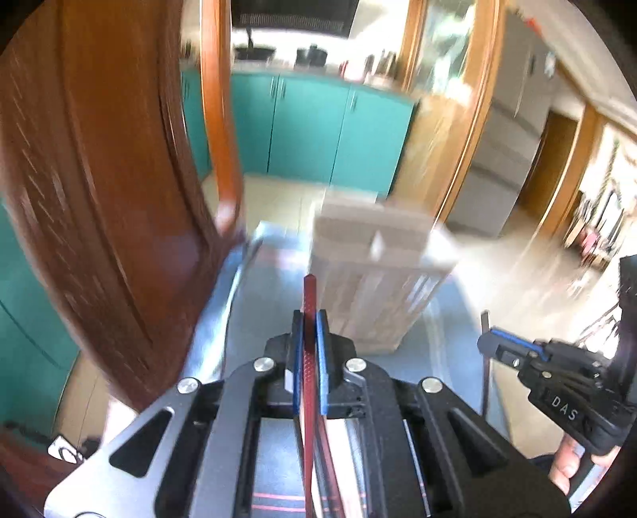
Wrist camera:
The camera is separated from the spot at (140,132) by 13 centimetres.
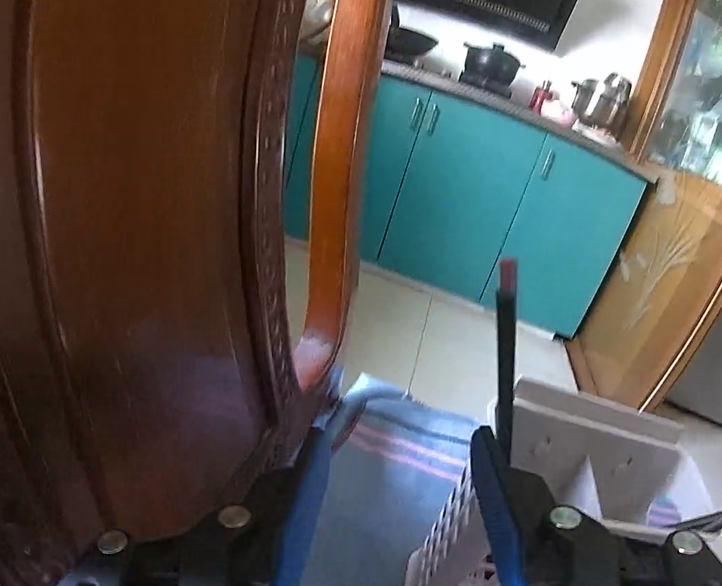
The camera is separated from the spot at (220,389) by 18 centimetres.
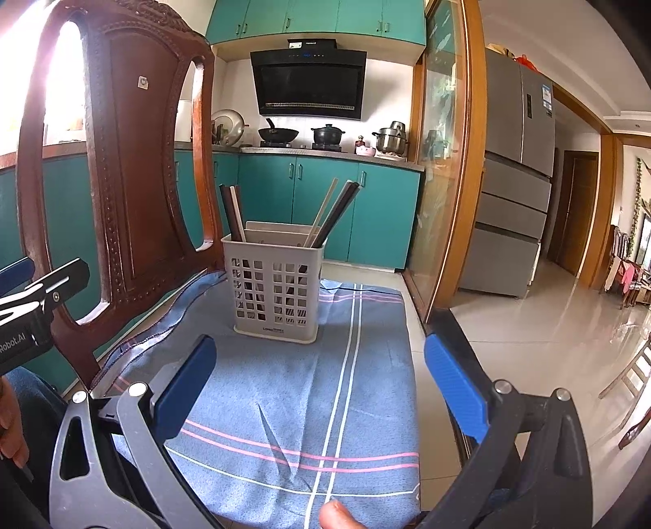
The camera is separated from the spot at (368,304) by 47 centimetres.
